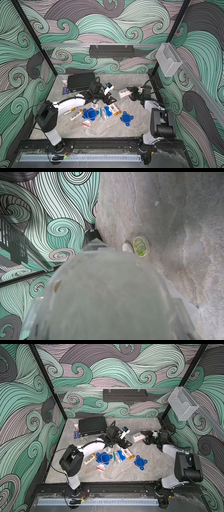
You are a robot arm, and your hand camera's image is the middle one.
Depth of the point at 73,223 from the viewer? roughly 51.6 centimetres
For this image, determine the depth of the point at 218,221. roughly 12.1 centimetres
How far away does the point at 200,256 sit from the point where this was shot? roughly 14.5 centimetres
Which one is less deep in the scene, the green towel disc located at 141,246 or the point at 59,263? the green towel disc located at 141,246
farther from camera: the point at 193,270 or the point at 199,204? the point at 193,270
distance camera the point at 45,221 roughly 43.8 centimetres
